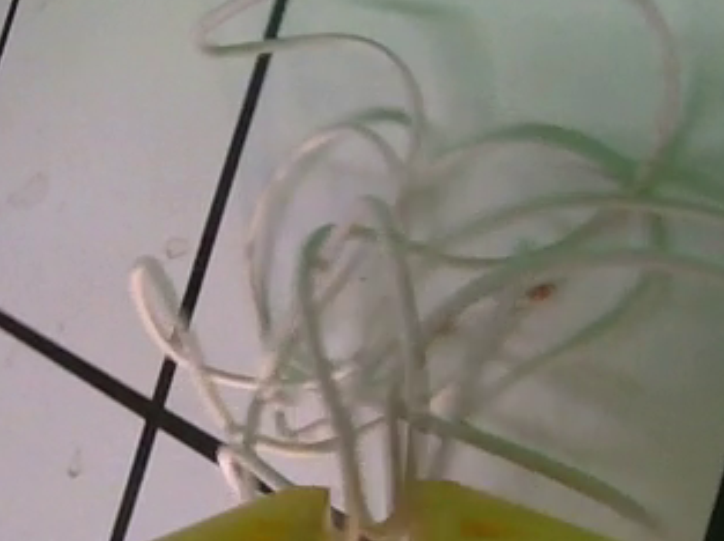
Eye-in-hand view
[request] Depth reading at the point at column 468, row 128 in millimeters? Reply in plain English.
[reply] The depth of the point at column 468, row 128 is 138 mm.
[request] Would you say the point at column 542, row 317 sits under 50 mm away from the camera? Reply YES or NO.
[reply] NO
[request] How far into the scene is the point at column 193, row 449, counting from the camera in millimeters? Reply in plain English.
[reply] From the lens, the point at column 193, row 449 is about 164 mm away.
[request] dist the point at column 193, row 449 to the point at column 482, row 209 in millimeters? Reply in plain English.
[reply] The point at column 193, row 449 and the point at column 482, row 209 are 69 mm apart.
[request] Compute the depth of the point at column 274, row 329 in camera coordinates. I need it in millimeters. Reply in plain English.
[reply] The point at column 274, row 329 appears at a camera distance of 154 mm.
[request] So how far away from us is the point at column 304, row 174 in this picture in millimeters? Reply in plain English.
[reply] The point at column 304, row 174 is at a depth of 157 mm.
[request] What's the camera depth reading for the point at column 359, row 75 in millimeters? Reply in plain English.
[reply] The range from the camera to the point at column 359, row 75 is 153 mm.
